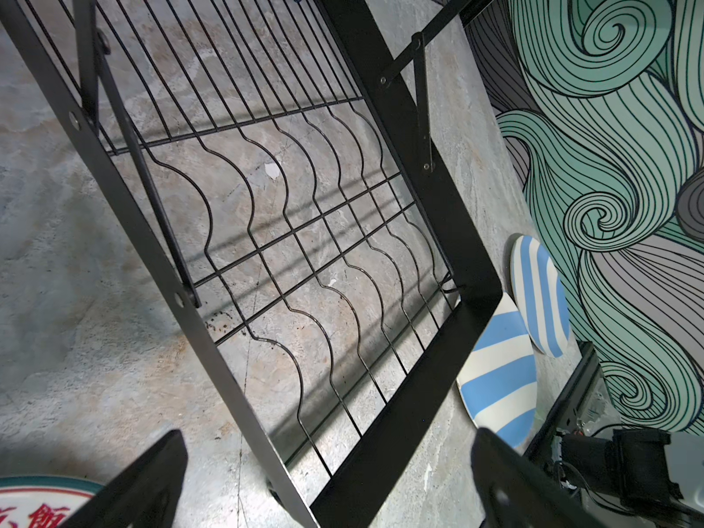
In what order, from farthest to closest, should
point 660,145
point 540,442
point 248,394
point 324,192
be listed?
point 660,145
point 540,442
point 324,192
point 248,394

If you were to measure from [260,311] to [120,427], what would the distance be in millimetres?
104

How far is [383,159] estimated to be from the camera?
0.343 metres

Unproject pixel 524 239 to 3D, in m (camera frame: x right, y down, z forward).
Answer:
(0.303, -0.040, 0.550)

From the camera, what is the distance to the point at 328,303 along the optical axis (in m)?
0.260

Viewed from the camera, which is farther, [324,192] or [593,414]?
[593,414]

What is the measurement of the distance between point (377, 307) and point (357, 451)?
4.68 inches

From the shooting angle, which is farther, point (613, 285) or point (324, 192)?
point (613, 285)

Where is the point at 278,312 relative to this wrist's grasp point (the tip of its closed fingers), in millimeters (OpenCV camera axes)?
(-51, -16, 137)

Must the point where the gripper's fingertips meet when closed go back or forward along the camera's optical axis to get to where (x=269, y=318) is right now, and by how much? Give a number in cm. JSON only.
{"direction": "forward", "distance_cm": 13.1}

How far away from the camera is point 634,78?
1.824ft

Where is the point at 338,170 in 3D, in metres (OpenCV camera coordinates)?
(-0.015, -0.088, 0.299)

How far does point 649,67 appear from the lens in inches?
21.39

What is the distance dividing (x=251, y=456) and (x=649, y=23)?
81.9 centimetres

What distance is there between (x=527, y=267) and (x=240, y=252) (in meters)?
0.504

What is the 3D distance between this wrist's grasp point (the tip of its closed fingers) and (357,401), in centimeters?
17.7

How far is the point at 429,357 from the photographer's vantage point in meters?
0.316

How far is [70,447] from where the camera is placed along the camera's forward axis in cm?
14.3

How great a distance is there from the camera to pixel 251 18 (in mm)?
278

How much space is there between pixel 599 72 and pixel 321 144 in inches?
23.51

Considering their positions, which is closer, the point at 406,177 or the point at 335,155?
the point at 335,155

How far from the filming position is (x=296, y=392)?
0.227 m

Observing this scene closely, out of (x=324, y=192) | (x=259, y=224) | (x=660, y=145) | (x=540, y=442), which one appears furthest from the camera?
(x=660, y=145)

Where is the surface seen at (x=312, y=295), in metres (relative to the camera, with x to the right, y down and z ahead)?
(-0.035, 0.026, 0.252)

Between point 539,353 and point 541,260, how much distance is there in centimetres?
16.4

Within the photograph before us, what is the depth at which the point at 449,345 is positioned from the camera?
1.054 feet

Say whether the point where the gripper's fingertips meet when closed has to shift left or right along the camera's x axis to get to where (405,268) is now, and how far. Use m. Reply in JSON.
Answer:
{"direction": "right", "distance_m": 0.065}
